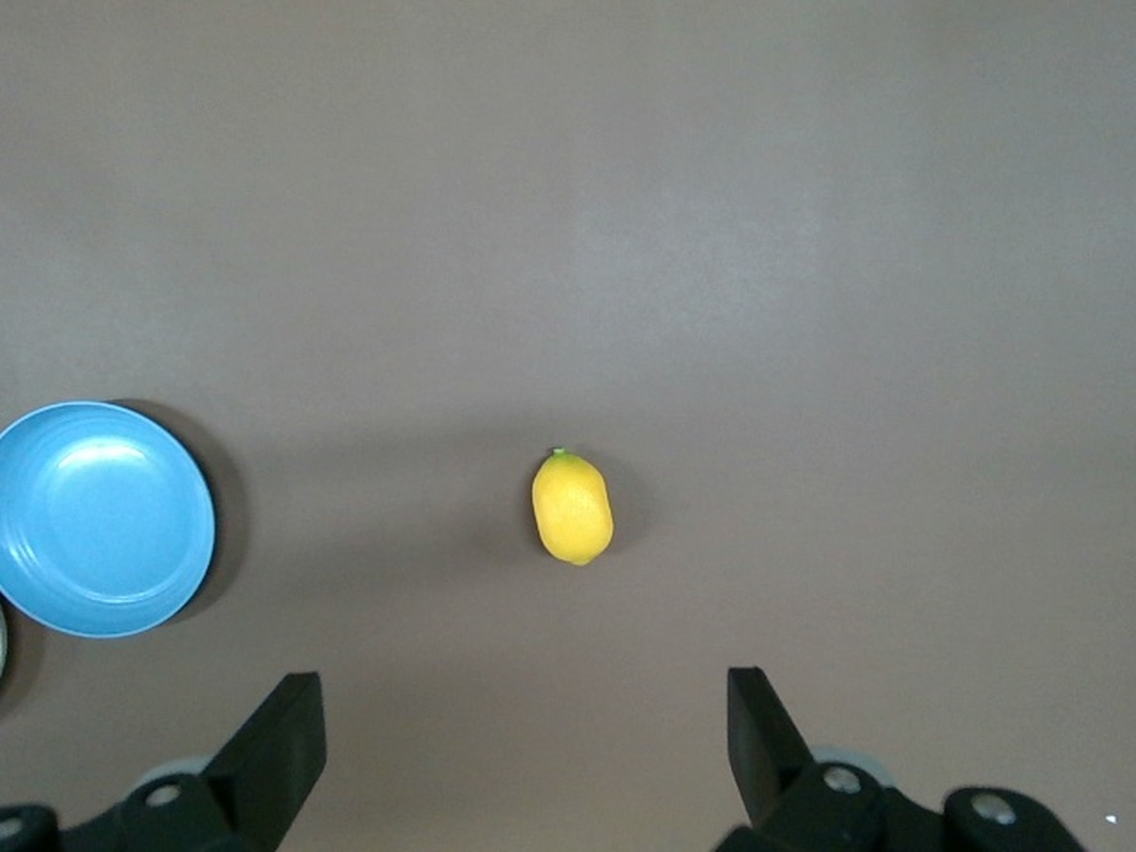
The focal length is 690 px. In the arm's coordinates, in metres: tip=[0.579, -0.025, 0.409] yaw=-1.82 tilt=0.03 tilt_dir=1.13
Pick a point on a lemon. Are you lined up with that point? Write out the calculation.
Lemon: at (570, 492)
Going straight down, the gripper lands at: (569, 446)
Gap right in the picture ~ 0.001 m
Gap up in the picture ~ -0.029 m
Picture right, in the arm's axes = (cos(yaw), sin(yaw)) = (cos(-1.82), sin(-1.82)) = (-0.247, -0.969)
Picture up, in the arm's axes = (-sin(yaw), cos(yaw)) = (0.969, -0.247)
Move = gap right * picture right + gap up * picture up = 0.001 * (-0.247, -0.969) + (-0.029) * (0.969, -0.247) = (-0.028, 0.006) m
New position = tip + move = (0.579, -0.025) + (-0.028, 0.006) = (0.551, -0.019) m
Length of the move = sqrt((-0.028)**2 + 0.006**2) = 0.029 m
Lined up (within 0.02 m)? 0.029 >= 0.02, so no
